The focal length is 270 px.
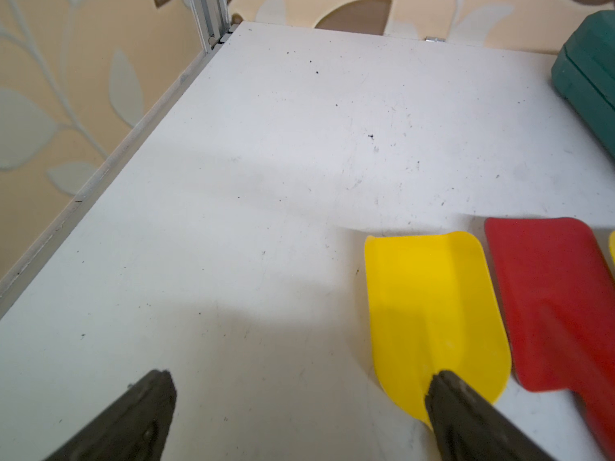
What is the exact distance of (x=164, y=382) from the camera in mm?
89

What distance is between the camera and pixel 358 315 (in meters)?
0.161

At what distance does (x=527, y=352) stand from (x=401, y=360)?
0.228 ft

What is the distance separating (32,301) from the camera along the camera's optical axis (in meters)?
0.169

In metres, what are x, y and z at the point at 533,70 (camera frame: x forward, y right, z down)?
(0.299, 0.244, -0.163)

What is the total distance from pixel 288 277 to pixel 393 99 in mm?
206

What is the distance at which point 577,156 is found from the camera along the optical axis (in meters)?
0.228

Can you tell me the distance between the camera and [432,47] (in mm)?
332

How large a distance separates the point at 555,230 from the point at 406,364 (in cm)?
13.0

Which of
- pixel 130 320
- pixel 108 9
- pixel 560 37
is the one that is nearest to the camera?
pixel 130 320

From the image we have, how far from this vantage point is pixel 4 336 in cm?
15.7

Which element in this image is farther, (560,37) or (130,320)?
(560,37)

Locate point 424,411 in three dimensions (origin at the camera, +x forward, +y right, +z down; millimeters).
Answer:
(129, 55, 80)

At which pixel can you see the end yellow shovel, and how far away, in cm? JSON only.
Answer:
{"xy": [435, 309], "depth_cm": 14.7}

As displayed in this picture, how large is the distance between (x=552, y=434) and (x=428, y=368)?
2.46 inches

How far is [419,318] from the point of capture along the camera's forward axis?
146 mm

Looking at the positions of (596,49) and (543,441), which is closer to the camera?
(543,441)

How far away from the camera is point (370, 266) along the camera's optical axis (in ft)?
0.531
